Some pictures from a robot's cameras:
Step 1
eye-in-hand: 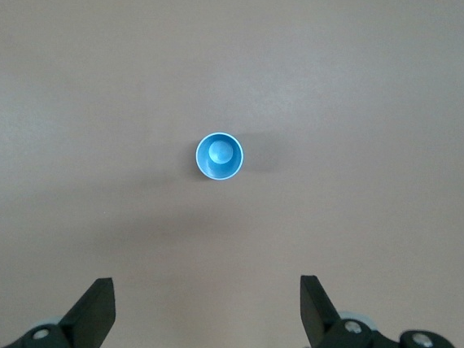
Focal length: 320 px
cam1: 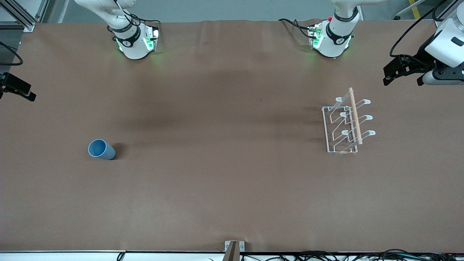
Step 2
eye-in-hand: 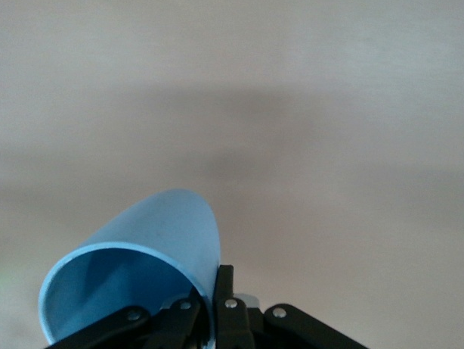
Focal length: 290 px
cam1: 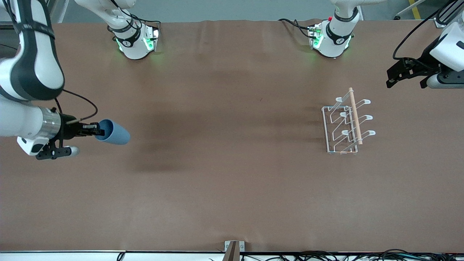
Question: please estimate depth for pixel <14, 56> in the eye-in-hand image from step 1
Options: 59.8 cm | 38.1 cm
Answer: 59.8 cm

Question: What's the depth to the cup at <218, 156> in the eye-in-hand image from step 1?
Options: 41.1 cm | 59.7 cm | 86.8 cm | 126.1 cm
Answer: 59.7 cm

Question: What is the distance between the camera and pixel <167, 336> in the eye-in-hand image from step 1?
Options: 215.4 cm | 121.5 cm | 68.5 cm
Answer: 68.5 cm

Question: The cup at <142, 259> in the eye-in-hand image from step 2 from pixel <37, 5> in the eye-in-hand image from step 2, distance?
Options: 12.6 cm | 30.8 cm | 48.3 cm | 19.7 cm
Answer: 48.3 cm

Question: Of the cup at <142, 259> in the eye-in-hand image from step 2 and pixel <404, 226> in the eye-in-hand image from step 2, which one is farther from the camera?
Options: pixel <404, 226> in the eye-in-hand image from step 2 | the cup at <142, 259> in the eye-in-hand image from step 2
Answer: pixel <404, 226> in the eye-in-hand image from step 2

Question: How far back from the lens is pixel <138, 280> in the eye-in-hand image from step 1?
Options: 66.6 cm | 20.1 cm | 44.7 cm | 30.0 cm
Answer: 66.6 cm

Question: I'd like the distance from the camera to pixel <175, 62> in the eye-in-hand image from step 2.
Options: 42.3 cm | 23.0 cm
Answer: 42.3 cm

